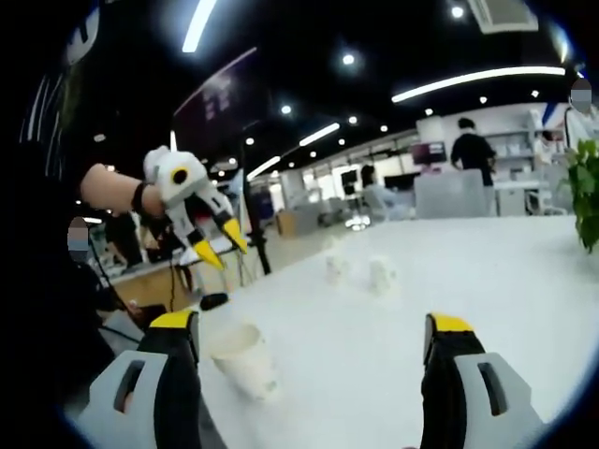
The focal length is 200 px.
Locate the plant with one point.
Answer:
[588, 188]

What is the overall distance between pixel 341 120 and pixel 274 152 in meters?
1.919

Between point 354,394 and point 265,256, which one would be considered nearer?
point 354,394

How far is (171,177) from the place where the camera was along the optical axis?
0.207 metres

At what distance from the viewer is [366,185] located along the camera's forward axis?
2.407 metres

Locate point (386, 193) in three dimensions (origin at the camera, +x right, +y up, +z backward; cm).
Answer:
(93.7, 43.0, -229.9)

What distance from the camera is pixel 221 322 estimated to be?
420mm

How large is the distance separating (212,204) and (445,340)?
0.950 ft

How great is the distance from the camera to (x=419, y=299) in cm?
34.5

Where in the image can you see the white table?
(487, 282)

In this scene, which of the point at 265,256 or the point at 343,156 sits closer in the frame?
the point at 265,256

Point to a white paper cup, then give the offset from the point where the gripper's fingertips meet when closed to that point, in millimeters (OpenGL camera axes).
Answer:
[241, 355], offset (-81, -73, -34)

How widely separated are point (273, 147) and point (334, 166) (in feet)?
5.721

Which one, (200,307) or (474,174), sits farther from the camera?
(474,174)

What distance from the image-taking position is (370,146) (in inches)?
204.66

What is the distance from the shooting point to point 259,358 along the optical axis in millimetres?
176

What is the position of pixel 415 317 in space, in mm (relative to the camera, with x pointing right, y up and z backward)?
(191, -163, -299)

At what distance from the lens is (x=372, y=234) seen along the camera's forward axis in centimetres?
99.2

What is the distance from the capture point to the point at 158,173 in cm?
19.6

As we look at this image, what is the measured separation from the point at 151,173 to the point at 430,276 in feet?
1.945
